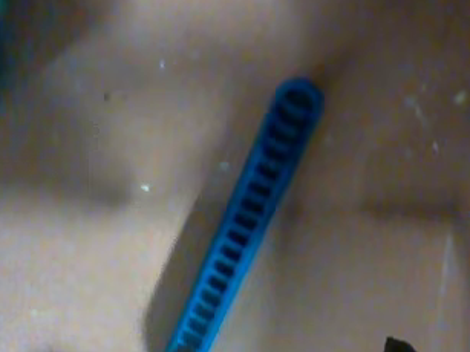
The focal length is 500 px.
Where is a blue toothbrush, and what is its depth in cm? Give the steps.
Location: (294, 110)
Edges: (226, 213), (265, 230)
Apparent size = sqrt((265 - 226)^2 + (230 - 213)^2) = 43 px
Actual size ≈ 1.1 cm
Distance = focal length * actual size / apparent size = 500 * 1.1 / 43 = 12.8 cm
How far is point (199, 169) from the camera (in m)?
0.126
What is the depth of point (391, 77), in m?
0.118
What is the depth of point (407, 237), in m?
0.129
